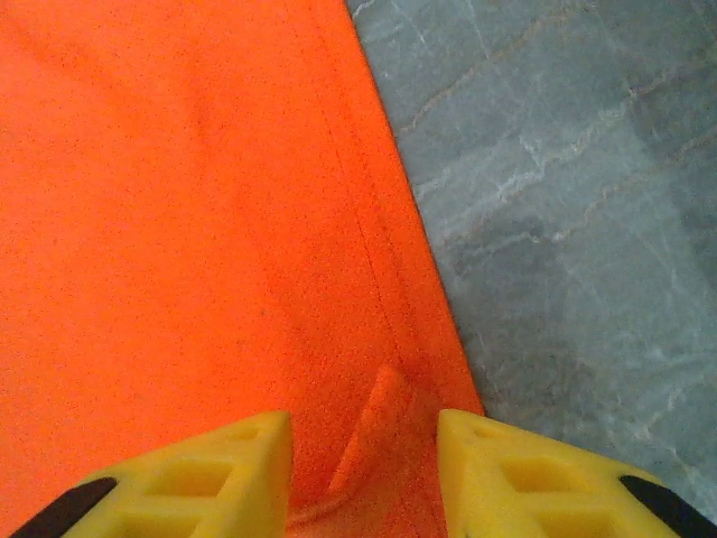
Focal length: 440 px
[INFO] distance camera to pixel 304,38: 12.9 cm
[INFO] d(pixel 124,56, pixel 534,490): 17.1 cm
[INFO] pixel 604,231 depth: 10.7 cm
